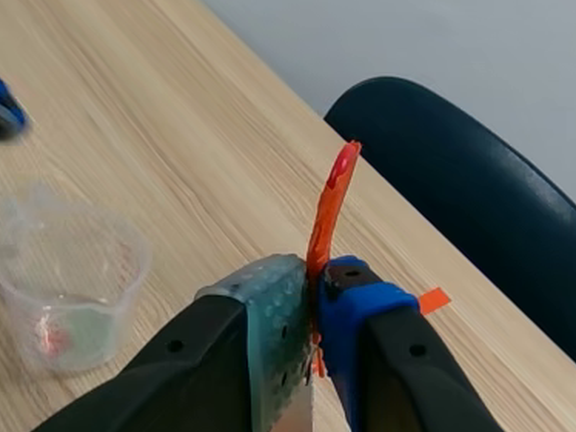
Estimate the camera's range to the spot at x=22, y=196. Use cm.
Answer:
54.7
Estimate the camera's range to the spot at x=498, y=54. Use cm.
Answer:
100.2
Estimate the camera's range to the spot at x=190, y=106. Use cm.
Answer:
70.7
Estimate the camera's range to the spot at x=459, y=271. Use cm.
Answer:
60.9
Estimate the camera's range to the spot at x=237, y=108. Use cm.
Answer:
73.0
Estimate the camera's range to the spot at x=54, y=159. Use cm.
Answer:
59.3
